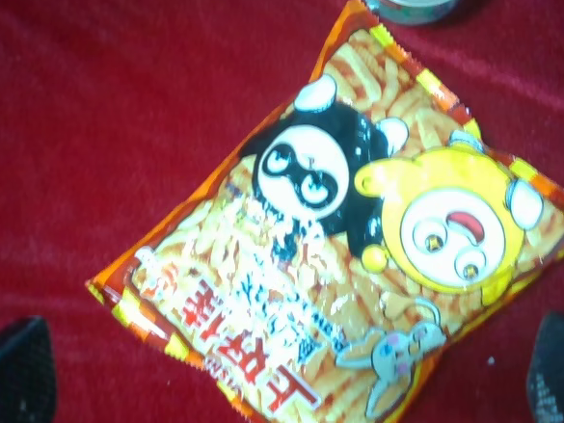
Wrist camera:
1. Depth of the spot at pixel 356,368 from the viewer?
It's roughly 0.264 m from the lens.
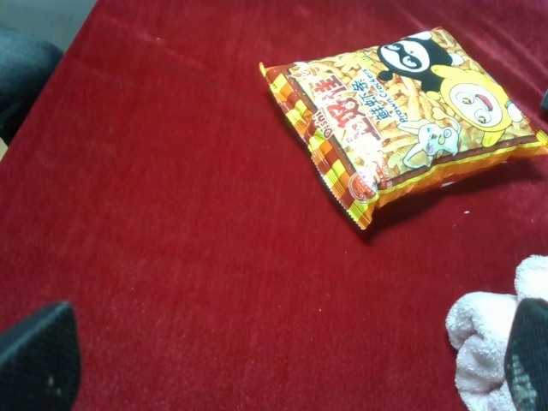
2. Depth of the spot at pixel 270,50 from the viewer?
It's roughly 0.498 m from the lens.
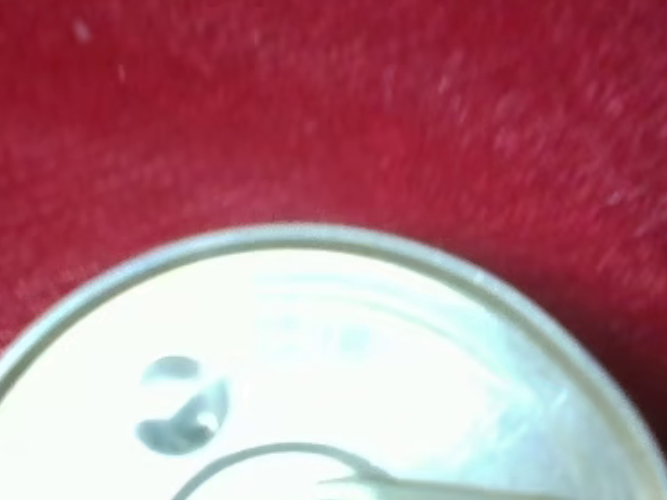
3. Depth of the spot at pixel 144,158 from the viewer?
It's roughly 0.132 m from the lens.
